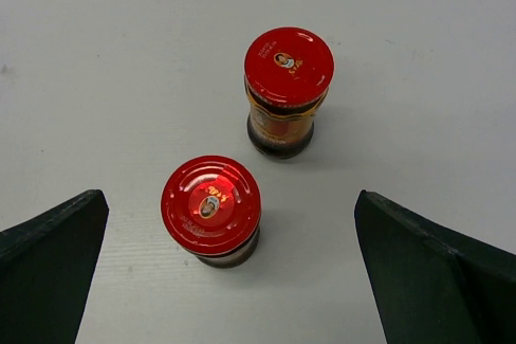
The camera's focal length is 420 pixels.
1. How far is the red-lidded jar located at (x=212, y=206) laterally from where the fingertips are? A rough figure will do.
1 centimeter to the left
2. Tell me the along-axis distance from the gripper's tips to the red-lidded jar located at (x=212, y=206).
[1] 2 centimeters [2] 6 centimeters [3] 4 centimeters
2
